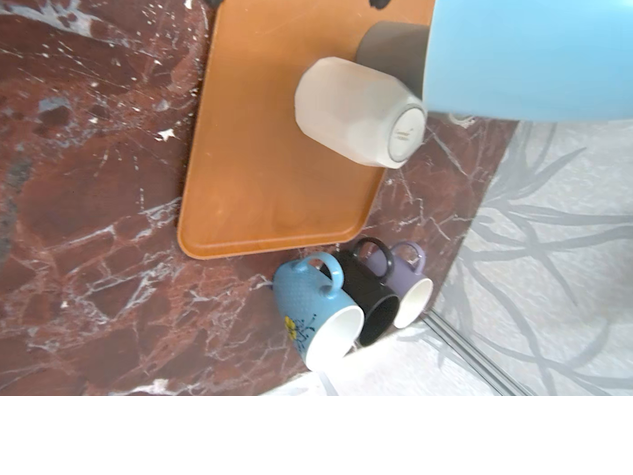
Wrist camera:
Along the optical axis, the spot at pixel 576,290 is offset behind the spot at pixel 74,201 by 44 centimetres.
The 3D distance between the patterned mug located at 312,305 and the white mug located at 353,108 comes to 21 centimetres.
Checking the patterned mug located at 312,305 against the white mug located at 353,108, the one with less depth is the white mug.
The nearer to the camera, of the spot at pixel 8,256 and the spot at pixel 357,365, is the spot at pixel 8,256.
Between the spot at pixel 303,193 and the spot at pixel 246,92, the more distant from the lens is the spot at pixel 303,193.
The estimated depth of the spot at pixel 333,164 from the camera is 38 centimetres.
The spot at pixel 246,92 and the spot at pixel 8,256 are 22 centimetres apart.
